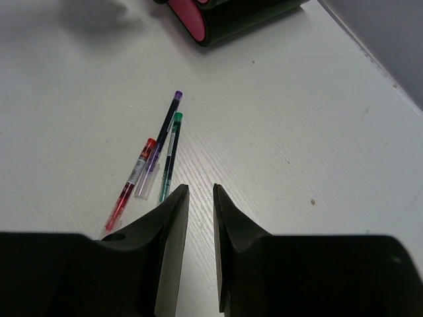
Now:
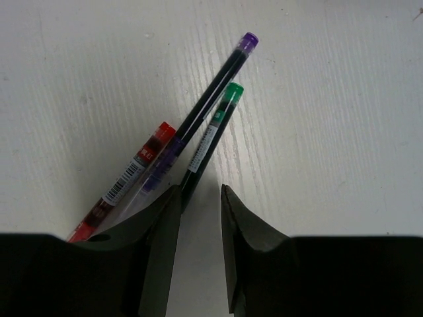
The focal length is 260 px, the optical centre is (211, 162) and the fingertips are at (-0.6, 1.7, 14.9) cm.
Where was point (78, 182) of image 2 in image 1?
[112, 180]
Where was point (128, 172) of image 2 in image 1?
[137, 164]
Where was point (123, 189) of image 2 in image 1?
[136, 174]
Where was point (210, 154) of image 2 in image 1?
[175, 147]
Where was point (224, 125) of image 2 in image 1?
[178, 131]
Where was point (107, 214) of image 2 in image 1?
[132, 189]
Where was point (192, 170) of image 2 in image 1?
[169, 155]
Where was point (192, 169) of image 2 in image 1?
[169, 155]
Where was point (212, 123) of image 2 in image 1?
[172, 132]
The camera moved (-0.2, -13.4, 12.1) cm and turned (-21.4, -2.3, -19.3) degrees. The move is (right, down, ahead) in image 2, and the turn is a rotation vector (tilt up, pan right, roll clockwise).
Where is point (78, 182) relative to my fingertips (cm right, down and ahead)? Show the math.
In image 1: (112, 180)
Lens distortion: small
Without the rotation = (112, 180) rotated by (21.4, 2.3, 19.3) degrees = (134, 48)
Disparity in y = 48 - 182 = -134 px
Pixels from centre = 48 - 162 = -114 px
Depth = (focal length * move down - pixels from centre * move ahead) / disparity = (260 * (-13.4) - (-114) * 12.1) / (-134) = (-3484 - (-1379.4)) / (-134) = -2104.6 / (-134) = 15.7 cm
Right of the camera = (x - centre x) * depth / focal length = (78 - 211) * 15.7 / 260 = -8.0 cm
Down from the camera = (y - centre y) * depth / focal length = (182 - 162) * 15.7 / 260 = 1.2 cm
From the fingertips = (right, down, depth) - fingertips = (-8.0, 1.2, 15.7) - (-0.6, 1.7, 14.9) = (-7.4, -0.5, 0.8) cm
If I closed now, would that point be between the fingertips? no
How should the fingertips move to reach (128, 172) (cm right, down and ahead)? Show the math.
In image 1: (137, 164)
Lens distortion: small
Without the rotation = (137, 164) rotated by (21.4, 2.3, 19.3) degrees = (163, 39)
Disparity in y = 39 - 172 = -133 px
Pixels from centre = 39 - 162 = -123 px
Depth = (focal length * move down - pixels from centre * move ahead) / disparity = (260 * (-13.4) - (-123) * 12.1) / (-133) = (-3484 - (-1488.3)) / (-133) = -1995.7 / (-133) = 15.0 cm
Right of the camera = (x - centre x) * depth / focal length = (128 - 211) * 15.0 / 260 = -4.8 cm
Down from the camera = (y - centre y) * depth / focal length = (172 - 162) * 15.0 / 260 = 0.6 cm
From the fingertips = (right, down, depth) - fingertips = (-4.8, 0.6, 15.0) - (-0.6, 1.7, 14.9) = (-4.2, -1.1, 0.1) cm
If I closed now, would that point be between the fingertips? maybe
